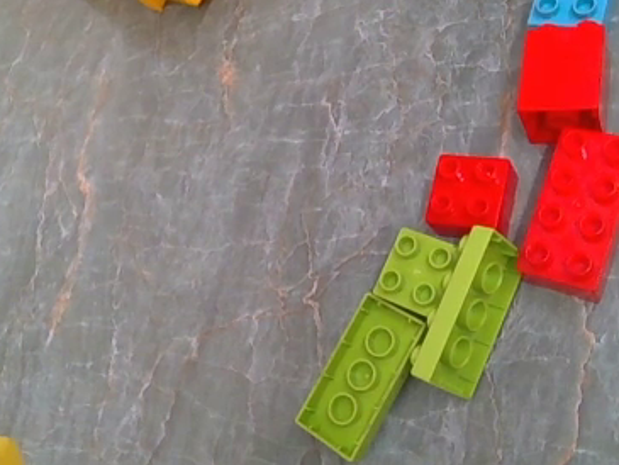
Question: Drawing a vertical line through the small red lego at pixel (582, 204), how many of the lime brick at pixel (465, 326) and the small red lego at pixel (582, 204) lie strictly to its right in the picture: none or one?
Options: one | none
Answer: none

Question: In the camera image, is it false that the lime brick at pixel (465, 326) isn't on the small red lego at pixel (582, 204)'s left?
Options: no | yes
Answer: yes

